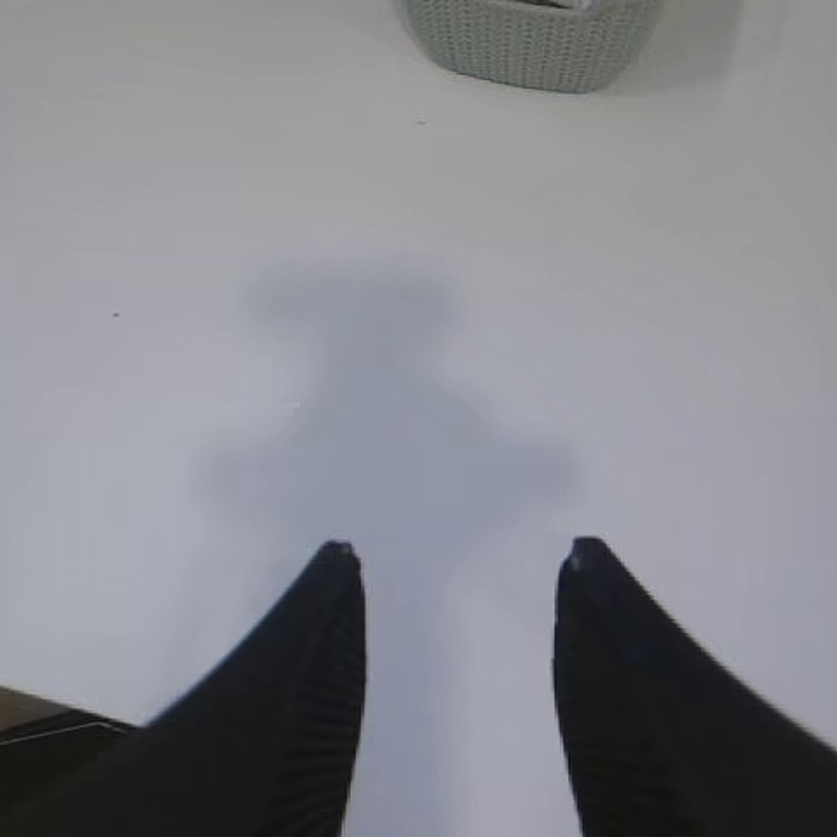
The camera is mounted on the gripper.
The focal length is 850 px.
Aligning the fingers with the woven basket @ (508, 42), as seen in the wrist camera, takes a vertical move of 0.050 meters up.
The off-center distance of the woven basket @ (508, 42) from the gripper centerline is 0.035 meters to the right.
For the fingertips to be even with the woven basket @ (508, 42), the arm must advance 0.381 meters.
